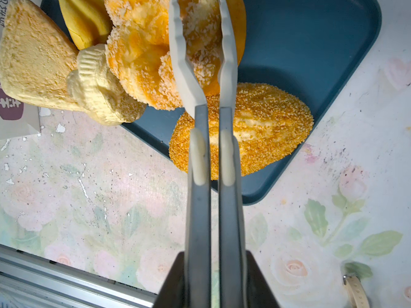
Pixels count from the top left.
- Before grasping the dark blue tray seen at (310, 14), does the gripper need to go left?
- No
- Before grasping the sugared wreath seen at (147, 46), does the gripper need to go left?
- Yes
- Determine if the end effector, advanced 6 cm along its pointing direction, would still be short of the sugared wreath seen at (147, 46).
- Yes
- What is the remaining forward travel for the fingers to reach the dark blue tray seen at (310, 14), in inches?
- 8.3 in
